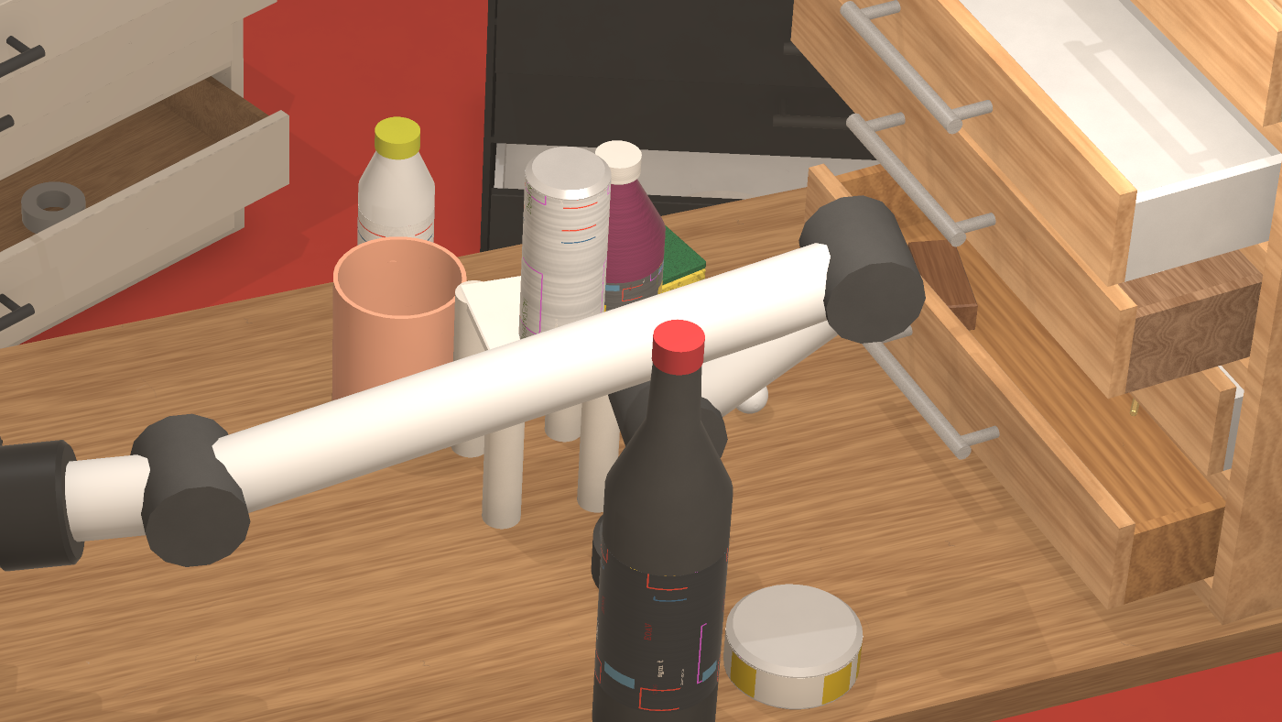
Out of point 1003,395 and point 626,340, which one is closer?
point 626,340

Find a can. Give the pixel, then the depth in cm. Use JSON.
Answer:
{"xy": [563, 239], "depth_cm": 293.0}

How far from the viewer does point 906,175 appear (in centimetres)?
298.0

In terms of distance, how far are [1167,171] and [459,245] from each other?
5.841 feet

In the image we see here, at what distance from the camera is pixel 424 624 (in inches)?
117.68

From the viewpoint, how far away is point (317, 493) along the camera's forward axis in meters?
3.082

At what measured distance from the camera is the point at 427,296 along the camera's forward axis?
3137 millimetres

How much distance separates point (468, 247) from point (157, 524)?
6.001ft

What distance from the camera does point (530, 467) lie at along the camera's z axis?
311.2 centimetres

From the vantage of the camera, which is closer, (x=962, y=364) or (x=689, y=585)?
(x=689, y=585)

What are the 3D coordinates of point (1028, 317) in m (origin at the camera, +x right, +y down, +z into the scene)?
(0.262, -0.029, 3.228)

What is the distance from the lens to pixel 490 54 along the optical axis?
14.626 ft

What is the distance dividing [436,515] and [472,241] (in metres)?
1.570

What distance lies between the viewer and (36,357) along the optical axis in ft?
10.419

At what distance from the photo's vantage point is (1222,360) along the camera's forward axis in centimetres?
291.2

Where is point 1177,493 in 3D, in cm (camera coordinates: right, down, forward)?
(34.7, 8.6, 309.2)

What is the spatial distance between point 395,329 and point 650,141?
4.832ft

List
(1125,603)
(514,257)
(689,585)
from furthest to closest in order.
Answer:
(514,257), (1125,603), (689,585)
